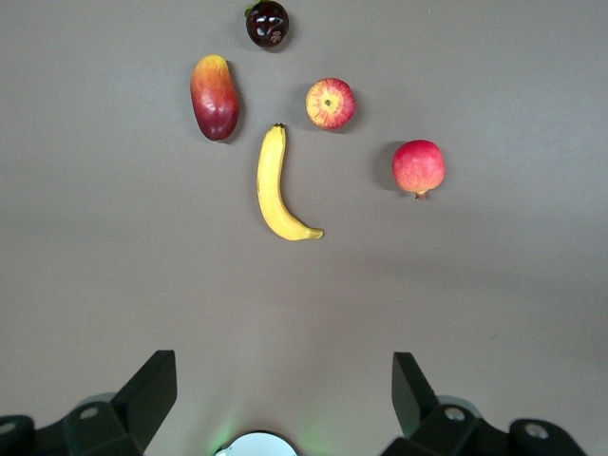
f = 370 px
(1) Is the width of the apple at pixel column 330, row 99 smaller than 30 mm?
Solution: No.
(2) For moving the apple to the dark round fruit at pixel column 267, row 21, state the direction in the image: up or down.
Solution: Up.
(3) Does the apple need to move down or up in the image so that it reaches the banana?
Solution: Down.
